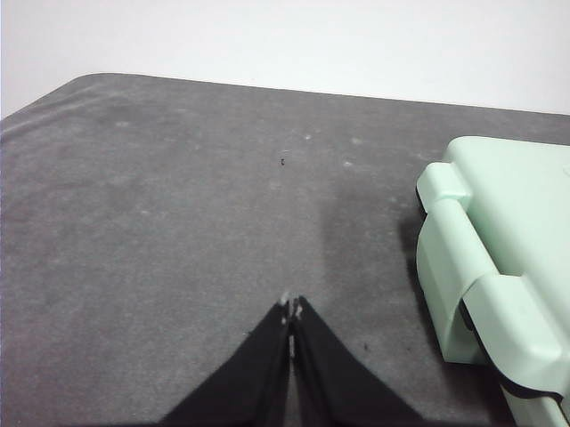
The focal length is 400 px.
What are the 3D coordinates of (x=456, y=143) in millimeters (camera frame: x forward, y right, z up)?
(320, 130, 55)

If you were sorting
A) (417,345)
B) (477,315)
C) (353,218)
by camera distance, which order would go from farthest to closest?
(353,218) > (417,345) > (477,315)

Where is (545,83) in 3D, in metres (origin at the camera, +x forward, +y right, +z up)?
(0.670, 0.419, 0.216)

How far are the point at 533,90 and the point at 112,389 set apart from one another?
742 mm

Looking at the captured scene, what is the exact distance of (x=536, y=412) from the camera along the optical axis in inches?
6.88

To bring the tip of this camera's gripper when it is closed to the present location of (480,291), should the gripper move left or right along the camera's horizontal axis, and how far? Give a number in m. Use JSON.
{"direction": "right", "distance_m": 0.092}

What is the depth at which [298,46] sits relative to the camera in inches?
25.80

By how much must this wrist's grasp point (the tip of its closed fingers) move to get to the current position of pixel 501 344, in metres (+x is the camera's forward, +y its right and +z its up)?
(0.054, 0.090, -0.027)

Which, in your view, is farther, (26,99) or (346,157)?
(26,99)

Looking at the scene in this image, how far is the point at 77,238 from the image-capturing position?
0.327m

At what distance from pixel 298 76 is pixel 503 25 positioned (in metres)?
0.323

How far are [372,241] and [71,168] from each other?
1.022ft

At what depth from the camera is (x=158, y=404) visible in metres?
0.218

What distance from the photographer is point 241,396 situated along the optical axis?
0.238ft

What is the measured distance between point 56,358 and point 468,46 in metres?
0.678

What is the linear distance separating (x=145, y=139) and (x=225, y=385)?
18.19 inches

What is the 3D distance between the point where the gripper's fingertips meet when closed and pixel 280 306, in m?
0.012

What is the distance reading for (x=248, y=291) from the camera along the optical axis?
0.292 m

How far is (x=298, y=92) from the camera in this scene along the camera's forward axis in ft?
2.266

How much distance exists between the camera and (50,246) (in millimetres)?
316

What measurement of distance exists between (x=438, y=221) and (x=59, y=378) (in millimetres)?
243

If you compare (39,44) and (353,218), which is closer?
(353,218)

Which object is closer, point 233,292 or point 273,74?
point 233,292

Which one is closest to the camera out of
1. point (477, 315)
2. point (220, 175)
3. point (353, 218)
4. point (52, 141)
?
point (477, 315)

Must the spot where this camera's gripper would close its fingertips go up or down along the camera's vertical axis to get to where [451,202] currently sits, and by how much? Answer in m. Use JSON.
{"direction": "up", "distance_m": 0.037}

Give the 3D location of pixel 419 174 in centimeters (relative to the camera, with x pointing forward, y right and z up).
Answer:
(46.3, 14.5, 4.5)

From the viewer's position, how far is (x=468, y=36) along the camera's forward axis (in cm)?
63.3
